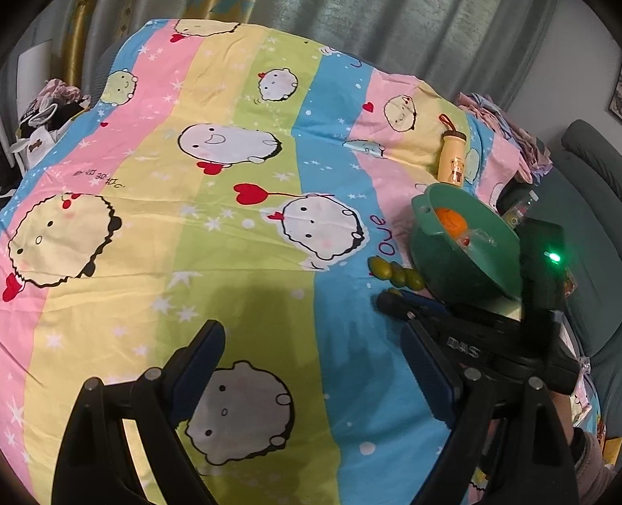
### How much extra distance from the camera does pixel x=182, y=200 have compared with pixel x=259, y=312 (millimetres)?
50

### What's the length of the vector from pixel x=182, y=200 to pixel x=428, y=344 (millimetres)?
253

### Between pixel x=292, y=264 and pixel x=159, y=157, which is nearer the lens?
pixel x=292, y=264

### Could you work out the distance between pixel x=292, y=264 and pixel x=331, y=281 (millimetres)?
40

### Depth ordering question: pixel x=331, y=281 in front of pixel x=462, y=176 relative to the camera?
yes

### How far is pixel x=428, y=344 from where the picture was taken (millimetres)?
87

